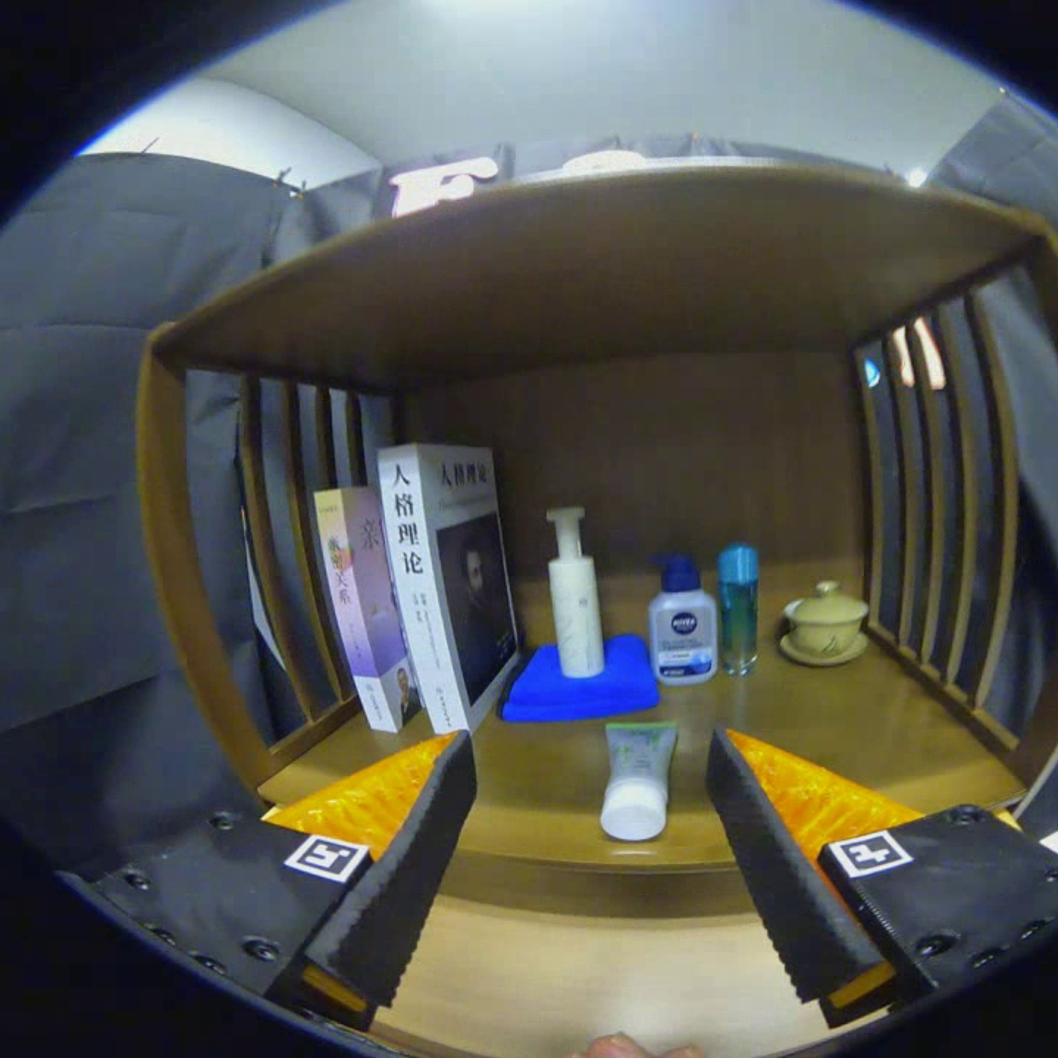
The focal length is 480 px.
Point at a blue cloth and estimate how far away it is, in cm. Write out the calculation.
Location: (616, 692)
Opposite edges: (511, 689), (649, 671)
Span in pixels = √((649 - 511)² + (689 - 671)²) = 139 px
Physical span ≈ 12.4 cm
Distance from the camera = focal length · physical span / span in pixels = 480 · 12.4 / 139 = 42.8 cm
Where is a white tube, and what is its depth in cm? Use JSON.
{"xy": [641, 744], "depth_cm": 28.5}
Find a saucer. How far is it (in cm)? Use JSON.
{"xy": [857, 648], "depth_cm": 41.3}
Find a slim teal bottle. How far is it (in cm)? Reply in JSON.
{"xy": [739, 556], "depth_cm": 40.8}
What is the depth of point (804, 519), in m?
0.491
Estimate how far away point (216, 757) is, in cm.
56.1
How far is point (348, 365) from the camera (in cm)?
36.1
